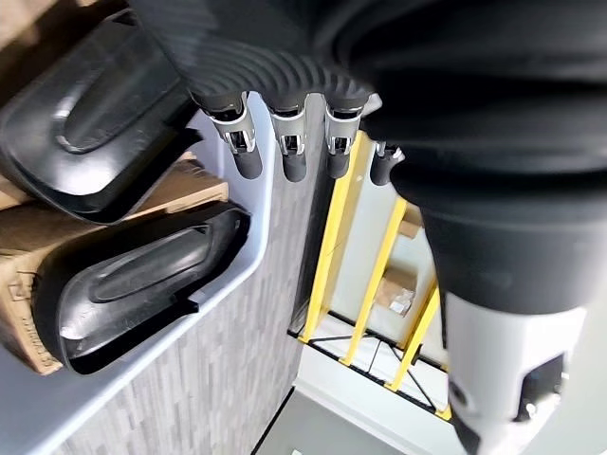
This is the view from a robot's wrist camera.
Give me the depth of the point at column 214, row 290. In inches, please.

17.5 in

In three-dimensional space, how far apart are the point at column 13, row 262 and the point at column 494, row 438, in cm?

34.5 cm

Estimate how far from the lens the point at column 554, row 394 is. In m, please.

0.068 m

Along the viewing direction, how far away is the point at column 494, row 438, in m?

0.076 m

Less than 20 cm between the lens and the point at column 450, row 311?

Yes

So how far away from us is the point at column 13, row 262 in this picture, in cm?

24.9 cm

